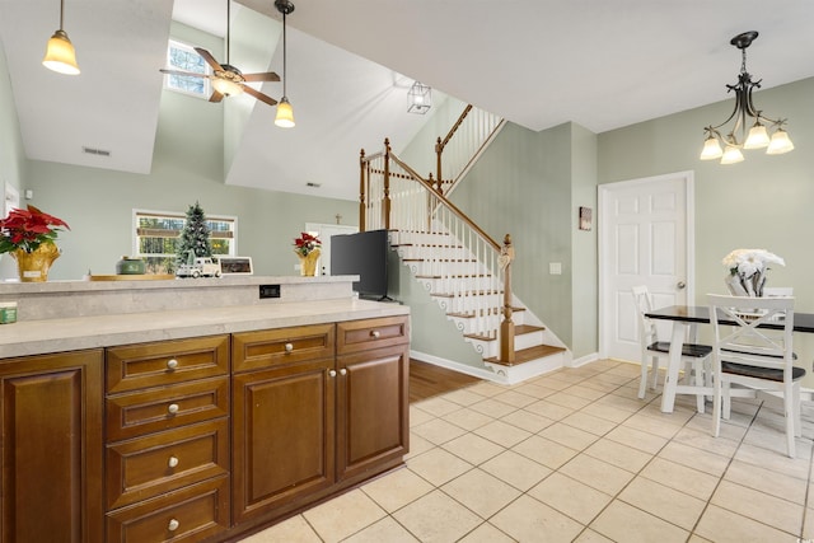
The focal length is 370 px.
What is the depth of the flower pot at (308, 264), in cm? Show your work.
Edge pixels: (313, 249), (313, 276)
Physical size ≈ 19.8 cm
Size in the image = 276 − 249 = 27 px
Depth = focal length × physical size ÷ size in the image = 370 × 19.8 ÷ 27 = 271.3 cm
